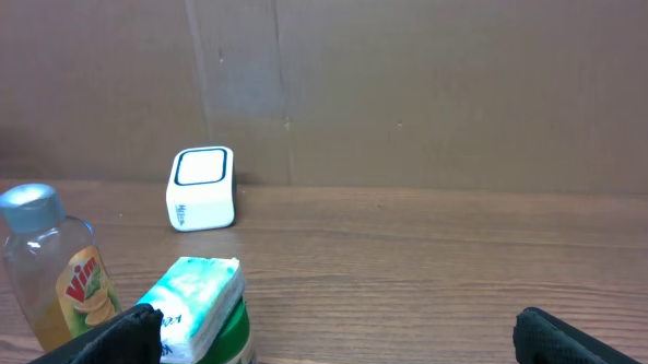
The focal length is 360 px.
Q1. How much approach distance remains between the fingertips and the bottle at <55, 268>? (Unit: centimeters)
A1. Approximately 13.3 cm

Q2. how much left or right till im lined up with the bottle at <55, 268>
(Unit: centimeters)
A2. 20.9 cm left

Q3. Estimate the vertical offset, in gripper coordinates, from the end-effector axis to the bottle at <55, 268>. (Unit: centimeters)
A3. 8.0 cm down

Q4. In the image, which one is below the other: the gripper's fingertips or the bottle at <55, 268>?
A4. The gripper's fingertips

